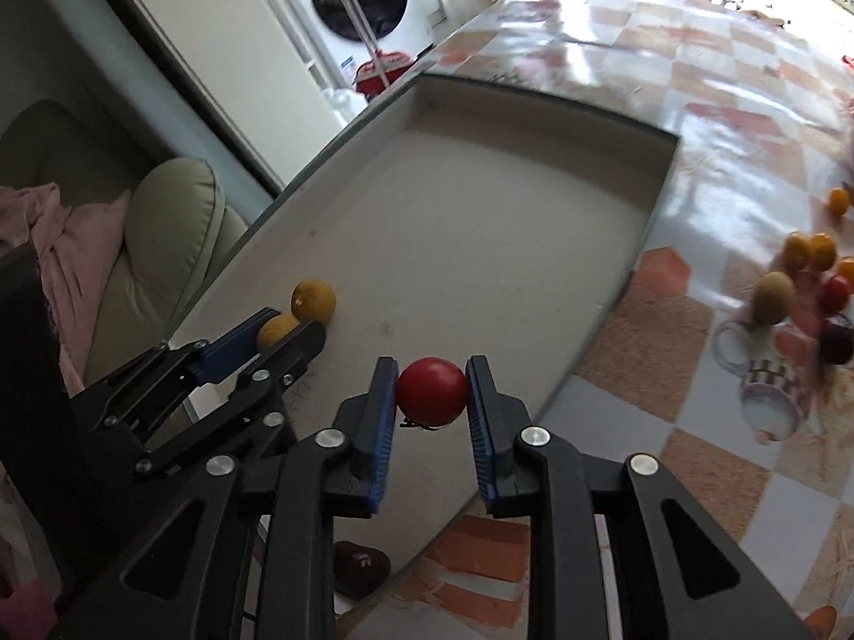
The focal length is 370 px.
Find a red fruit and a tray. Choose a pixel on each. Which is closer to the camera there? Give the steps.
Red fruit: pixel (432, 385), depth ≈ 10.7 cm
Tray: pixel (469, 218), depth ≈ 21.5 cm
Depths: 10.7 < 21.5
Answer: red fruit
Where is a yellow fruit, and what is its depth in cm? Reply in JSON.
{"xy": [314, 296], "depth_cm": 18.6}
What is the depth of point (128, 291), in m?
0.489
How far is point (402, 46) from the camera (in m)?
1.395
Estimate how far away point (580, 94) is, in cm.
24.8
